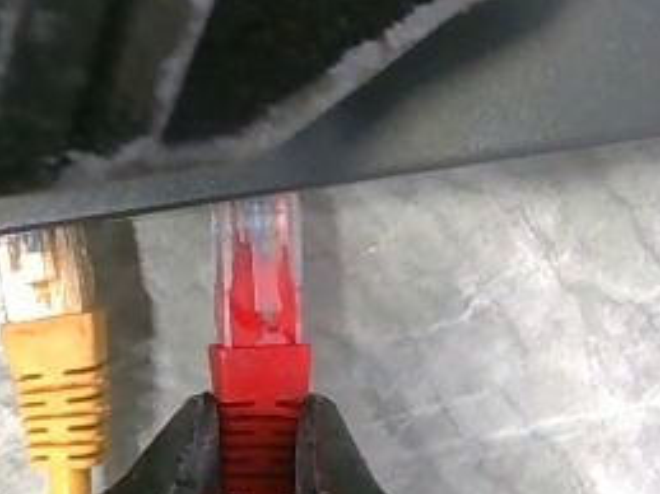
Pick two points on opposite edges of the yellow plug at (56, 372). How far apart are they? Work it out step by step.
Actual size ~ 1.3 cm
Endpoints: (17, 382), (106, 361)
Size in the image = sqrt((106 - 17)**2 + (382 - 361)**2) = 91 px
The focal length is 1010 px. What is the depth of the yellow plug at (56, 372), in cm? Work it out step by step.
Depth = focal length * actual size / size in the image = 1010 * 1.3 / 91 = 14.4 cm
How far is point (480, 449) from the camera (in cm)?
15.7
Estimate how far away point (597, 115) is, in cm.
12.8
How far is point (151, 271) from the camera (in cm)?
15.5
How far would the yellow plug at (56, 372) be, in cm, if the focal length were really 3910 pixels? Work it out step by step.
Depth = focal length * actual size / size in the image = 3910 * 1.3 / 91 = 55.9 cm
